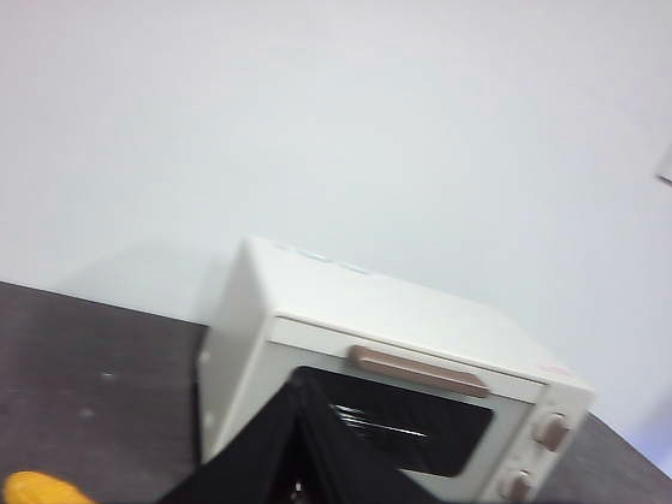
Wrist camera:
[request] Left or right of the gripper: the small ridged yellow-orange vegetable @ 29,490?
[reply] Left.
[request] Left or right of the gripper: the handle @ 376,361?
[reply] Right.
[request] Looking at the wrist feed, should the fingers be moved up or down to point at the small ridged yellow-orange vegetable @ 29,490?
[reply] Down.
